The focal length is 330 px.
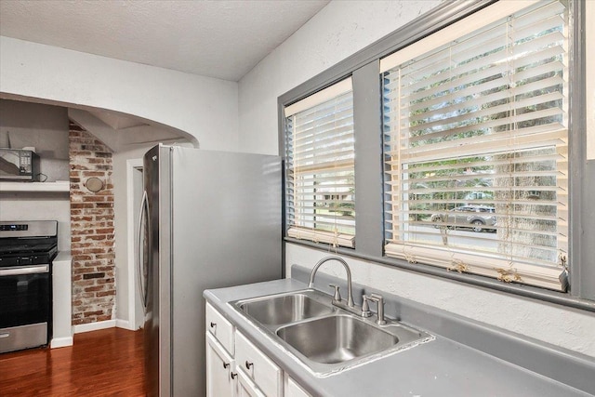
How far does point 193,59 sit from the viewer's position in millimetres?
2674

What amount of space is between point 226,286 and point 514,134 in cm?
175

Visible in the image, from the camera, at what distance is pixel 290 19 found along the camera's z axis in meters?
2.12

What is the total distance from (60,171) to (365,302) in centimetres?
401

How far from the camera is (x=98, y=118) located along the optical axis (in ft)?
12.7

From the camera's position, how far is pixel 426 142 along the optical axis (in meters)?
1.41

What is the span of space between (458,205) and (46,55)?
2.90 metres

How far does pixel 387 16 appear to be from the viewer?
1.56 m

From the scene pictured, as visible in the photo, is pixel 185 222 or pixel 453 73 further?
pixel 185 222

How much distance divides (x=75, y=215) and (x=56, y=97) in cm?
182

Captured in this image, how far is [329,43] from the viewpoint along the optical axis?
76.7 inches

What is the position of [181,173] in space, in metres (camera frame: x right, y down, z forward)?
(-0.70, -0.15, 1.99)

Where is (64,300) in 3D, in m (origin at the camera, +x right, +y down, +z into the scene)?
(-2.42, 1.06, 3.41)

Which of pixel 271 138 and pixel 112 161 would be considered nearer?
pixel 271 138

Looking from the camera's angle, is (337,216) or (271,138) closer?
(337,216)

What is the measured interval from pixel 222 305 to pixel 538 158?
1.49m

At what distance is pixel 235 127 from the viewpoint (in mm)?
3168

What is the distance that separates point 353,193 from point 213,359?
1.21 m

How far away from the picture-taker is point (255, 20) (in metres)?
2.12

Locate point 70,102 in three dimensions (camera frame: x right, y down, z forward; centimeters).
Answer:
(-171, -72, 247)

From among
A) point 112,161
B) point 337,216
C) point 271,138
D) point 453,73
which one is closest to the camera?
point 453,73

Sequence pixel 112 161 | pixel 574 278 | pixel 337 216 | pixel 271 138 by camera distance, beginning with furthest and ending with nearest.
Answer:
pixel 112 161, pixel 271 138, pixel 337 216, pixel 574 278

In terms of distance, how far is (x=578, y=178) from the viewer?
946 millimetres
